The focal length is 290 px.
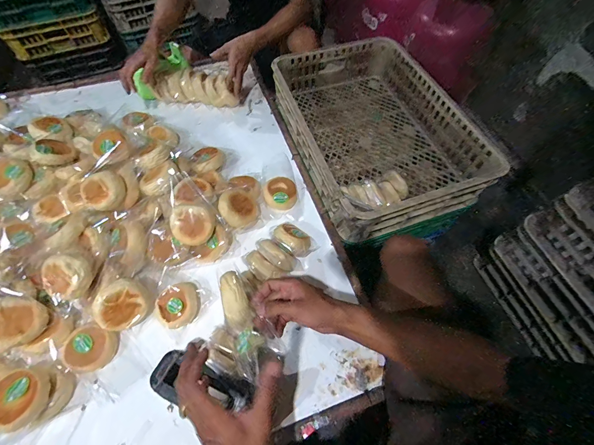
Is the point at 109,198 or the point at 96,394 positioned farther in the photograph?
the point at 109,198

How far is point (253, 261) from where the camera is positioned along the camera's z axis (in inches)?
23.63

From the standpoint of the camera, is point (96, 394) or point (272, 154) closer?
point (96, 394)

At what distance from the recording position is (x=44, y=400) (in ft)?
1.699

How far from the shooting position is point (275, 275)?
58.7 centimetres

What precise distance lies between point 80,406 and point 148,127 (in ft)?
2.233

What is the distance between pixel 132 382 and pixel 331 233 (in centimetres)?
51.8

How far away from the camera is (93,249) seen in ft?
2.029

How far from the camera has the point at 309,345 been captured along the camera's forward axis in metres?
0.597

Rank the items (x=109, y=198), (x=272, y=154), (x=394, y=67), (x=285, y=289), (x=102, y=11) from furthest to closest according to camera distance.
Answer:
(x=102, y=11) → (x=394, y=67) → (x=272, y=154) → (x=109, y=198) → (x=285, y=289)

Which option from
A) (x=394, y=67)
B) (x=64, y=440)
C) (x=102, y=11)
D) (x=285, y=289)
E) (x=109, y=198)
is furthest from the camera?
(x=102, y=11)

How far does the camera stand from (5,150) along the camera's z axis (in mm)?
712

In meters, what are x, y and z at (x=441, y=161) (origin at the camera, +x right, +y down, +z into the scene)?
(0.413, -0.174, 0.828)

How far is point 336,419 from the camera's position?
1.717 ft

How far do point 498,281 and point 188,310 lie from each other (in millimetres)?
885

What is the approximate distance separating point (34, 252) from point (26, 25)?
109.6 centimetres

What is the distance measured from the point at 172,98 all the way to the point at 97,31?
2.440ft

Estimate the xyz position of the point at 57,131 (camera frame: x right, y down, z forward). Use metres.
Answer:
(-0.653, -0.248, 0.785)

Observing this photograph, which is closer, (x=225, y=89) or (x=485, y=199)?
(x=485, y=199)

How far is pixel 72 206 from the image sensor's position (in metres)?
0.694

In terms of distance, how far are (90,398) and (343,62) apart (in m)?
1.082

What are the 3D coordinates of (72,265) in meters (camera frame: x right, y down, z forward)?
(-0.425, 0.080, 0.547)

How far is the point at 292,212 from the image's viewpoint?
75.6cm
